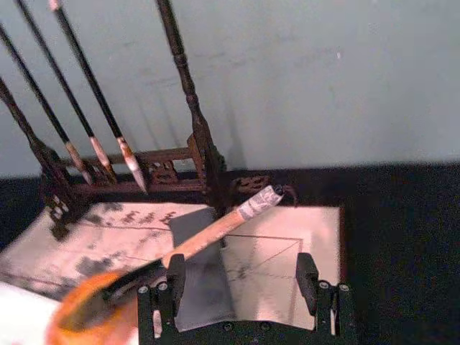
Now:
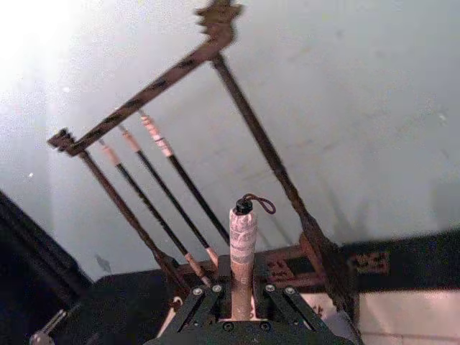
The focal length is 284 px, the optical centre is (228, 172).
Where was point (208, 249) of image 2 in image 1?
[92, 139]
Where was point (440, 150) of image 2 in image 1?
[329, 88]
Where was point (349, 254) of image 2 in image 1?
[236, 176]
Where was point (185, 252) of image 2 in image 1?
[65, 140]
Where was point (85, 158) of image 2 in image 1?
out of view
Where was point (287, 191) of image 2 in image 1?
[183, 80]
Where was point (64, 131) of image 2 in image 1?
out of view
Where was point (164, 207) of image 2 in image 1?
[54, 102]
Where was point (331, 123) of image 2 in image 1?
[245, 38]
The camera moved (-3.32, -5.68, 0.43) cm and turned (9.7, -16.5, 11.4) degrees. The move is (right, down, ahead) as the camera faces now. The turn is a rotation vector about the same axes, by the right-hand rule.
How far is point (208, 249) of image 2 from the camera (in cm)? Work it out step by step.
Match in image 1: (92, 139)
Lens distortion: small
Without the rotation = (92, 139) rotated by (-9.7, 16.5, -11.4) degrees = (183, 205)
Shift in y = 205 - 249 = -44 px
Pixels from centre = 205 - 172 = 33 px
Depth = (focal length × move down - pixels from centre × move ahead) / shift = (284 × (-5.68) - 33 × 0.43) / (-44) = (-1613.12 - 14.19) / (-44) = -1627.31 / (-44) = 37.0 cm
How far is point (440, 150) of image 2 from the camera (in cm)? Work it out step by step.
Match in image 1: (329, 88)
Lens distortion: small
Without the rotation = (329, 88) rotated by (-9.7, 16.5, -11.4) degrees = (410, 101)
Shift in y = 101 - 150 = -49 px
Pixels from centre = 101 - 172 = -71 px
Depth = (focal length × move down - pixels from centre × move ahead) / shift = (284 × (-5.68) - (-71) × 0.43) / (-49) = (-1613.12 - (-30.53)) / (-49) = -1582.59 / (-49) = 32.3 cm
